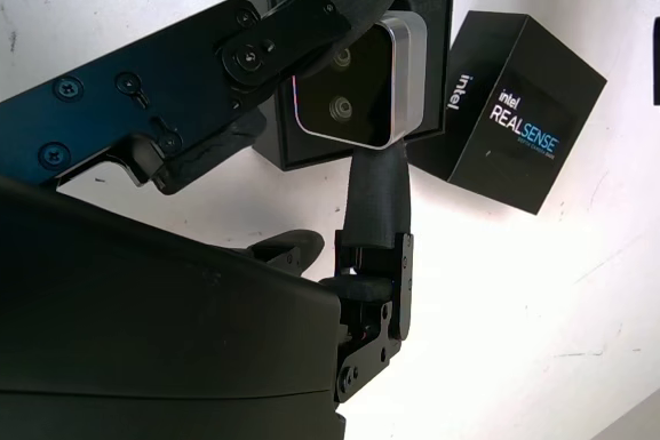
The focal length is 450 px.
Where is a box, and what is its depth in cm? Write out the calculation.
Position in the image: (524, 95)
Endpoints: (472, 191), (544, 29)
Apparent size = sqrt((544 - 472)^2 + (191 - 29)^2) = 177 px
Physical size: about 9.2 cm
Distance from the camera = focal length * physical size / apparent size = 450 * 9.2 / 177 = 23.4 cm
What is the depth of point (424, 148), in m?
0.252
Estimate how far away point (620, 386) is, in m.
0.569
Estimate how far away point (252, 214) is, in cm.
22.6
